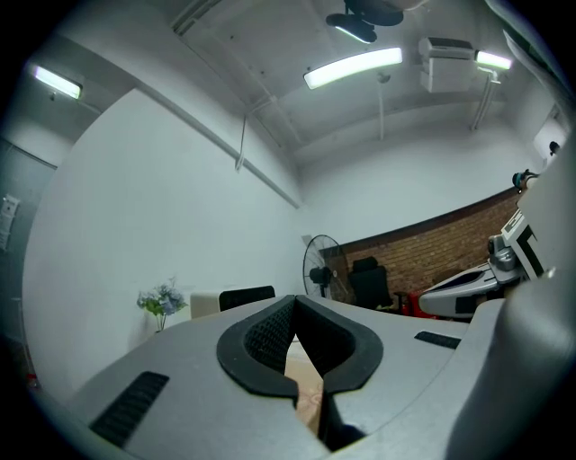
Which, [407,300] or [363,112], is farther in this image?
[363,112]

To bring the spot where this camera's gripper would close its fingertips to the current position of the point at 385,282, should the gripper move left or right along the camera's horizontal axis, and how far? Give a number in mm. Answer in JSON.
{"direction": "right", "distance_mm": 1220}

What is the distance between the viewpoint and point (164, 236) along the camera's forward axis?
1.680 ft

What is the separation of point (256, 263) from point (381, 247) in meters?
1.716

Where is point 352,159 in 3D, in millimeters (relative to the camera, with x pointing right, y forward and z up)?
(1065, 2067, 1213)

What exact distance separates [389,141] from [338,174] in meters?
1.120

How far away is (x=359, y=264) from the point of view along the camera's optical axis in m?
1.706

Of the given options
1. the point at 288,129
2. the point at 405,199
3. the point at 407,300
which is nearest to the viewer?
the point at 407,300

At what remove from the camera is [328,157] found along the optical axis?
231.5cm

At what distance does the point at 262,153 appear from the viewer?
58.50 inches

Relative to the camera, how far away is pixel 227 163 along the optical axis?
102.4cm

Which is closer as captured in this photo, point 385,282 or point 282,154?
point 385,282

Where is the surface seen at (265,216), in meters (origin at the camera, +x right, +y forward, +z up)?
(-0.242, 1.342, 0.139)

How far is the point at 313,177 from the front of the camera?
92.83 inches

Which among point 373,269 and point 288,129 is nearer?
point 373,269

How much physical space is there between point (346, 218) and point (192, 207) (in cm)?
187.7

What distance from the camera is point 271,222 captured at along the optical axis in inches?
55.23

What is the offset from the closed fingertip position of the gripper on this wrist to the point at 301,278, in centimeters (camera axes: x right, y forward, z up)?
(12.8, 153.5, -55.0)

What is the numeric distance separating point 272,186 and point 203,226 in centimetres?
104.6

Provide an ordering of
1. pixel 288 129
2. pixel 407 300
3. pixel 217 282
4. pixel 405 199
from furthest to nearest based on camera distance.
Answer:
pixel 288 129, pixel 405 199, pixel 407 300, pixel 217 282

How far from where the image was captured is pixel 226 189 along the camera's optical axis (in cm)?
96.1

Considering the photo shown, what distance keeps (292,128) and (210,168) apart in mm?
1527

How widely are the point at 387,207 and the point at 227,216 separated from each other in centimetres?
198.7

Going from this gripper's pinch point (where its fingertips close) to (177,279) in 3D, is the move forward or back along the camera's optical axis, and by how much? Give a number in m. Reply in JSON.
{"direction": "forward", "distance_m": 0.406}

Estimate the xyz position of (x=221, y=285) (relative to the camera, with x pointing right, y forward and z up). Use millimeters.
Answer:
(-401, 719, -326)

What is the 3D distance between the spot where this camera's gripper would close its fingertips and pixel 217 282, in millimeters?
768

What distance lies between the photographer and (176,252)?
0.551 meters
